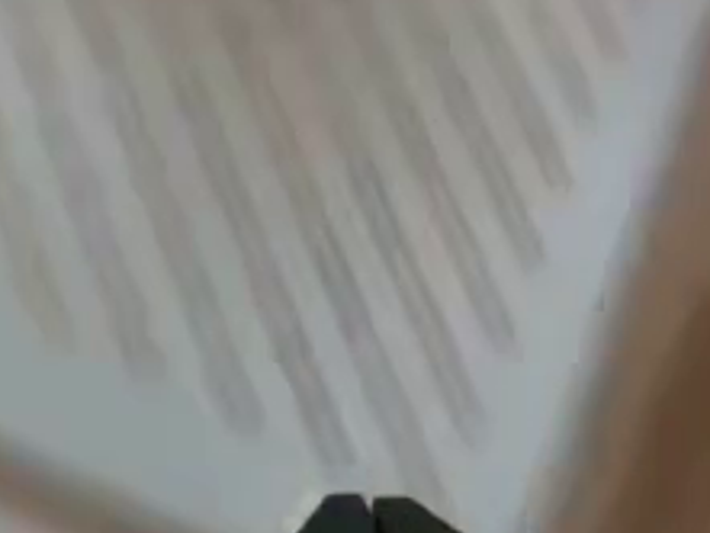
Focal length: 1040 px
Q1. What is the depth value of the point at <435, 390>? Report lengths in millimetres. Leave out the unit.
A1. 164

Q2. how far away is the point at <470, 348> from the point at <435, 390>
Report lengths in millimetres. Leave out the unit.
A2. 10

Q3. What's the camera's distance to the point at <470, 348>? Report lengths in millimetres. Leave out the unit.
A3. 168

